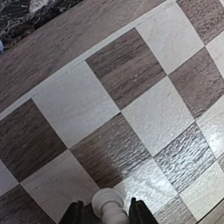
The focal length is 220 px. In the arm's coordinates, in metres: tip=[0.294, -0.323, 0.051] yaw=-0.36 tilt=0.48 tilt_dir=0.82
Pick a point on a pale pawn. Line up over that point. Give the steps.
Pale pawn: pixel (109, 211)
Spot straight below the gripper: (107, 210)
Offset right in the picture: about 0.000 m
Offset up in the picture: about 0.003 m
Picture right, in the arm's axes = (cos(yaw), sin(yaw)) = (cos(-0.36), sin(-0.36)) = (0.936, -0.352)
Picture up, in the arm's axes = (-sin(yaw), cos(yaw)) = (0.352, 0.936)
Move = offset right * picture right + offset up * picture up = 0.000 * (0.936, -0.352) + 0.003 * (0.352, 0.936) = (0.001, 0.003) m
New position = tip + move = (0.294, -0.323) + (0.001, 0.003) = (0.295, -0.320) m
Distance to move = sqrt(0.001^2 + 0.003^2) = 0.003 m
Already lined up (within 0.02 m)? 0.003 < 0.02, so yes
